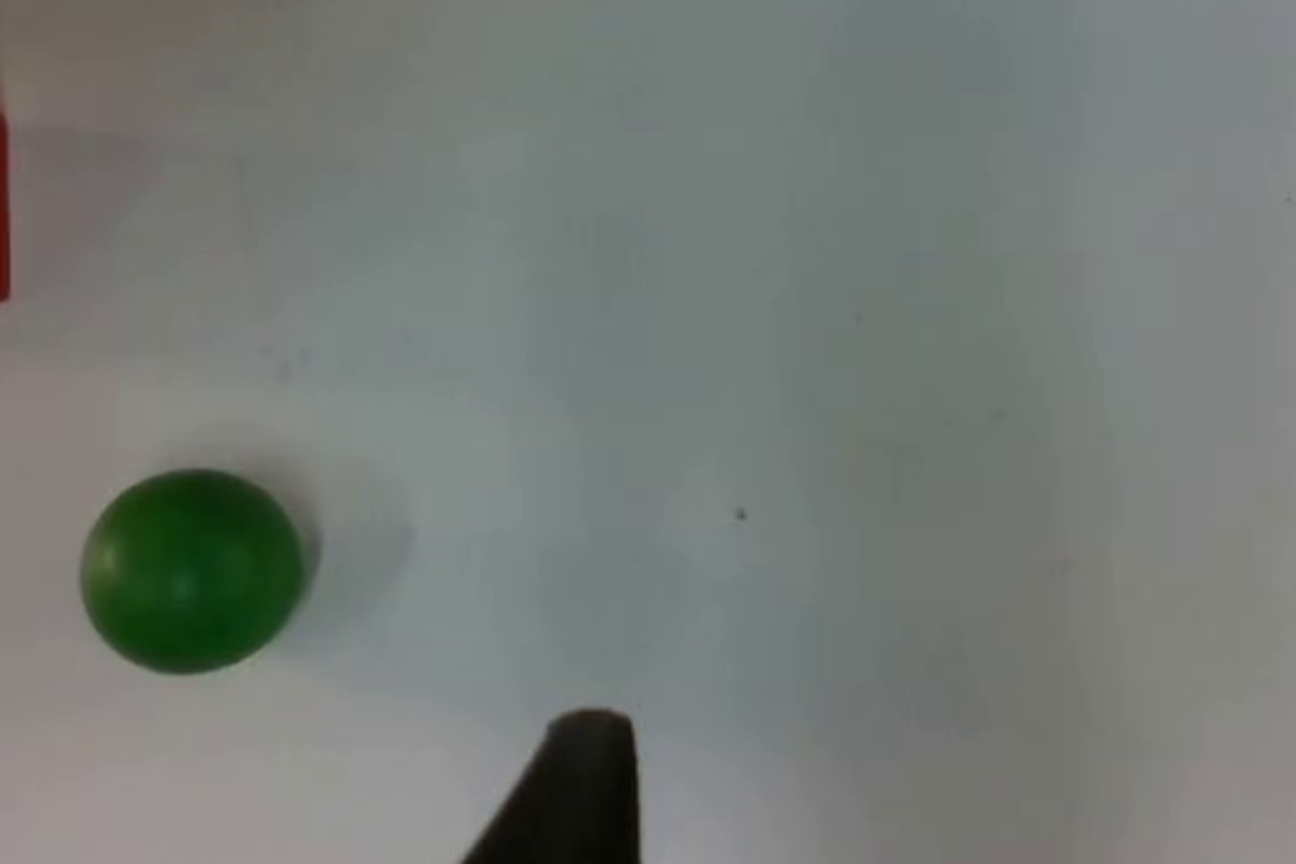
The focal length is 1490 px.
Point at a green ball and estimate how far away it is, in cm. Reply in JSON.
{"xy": [195, 570], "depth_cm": 31.3}
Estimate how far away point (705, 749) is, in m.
0.340
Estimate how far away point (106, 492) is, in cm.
35.4
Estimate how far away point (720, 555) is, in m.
0.349
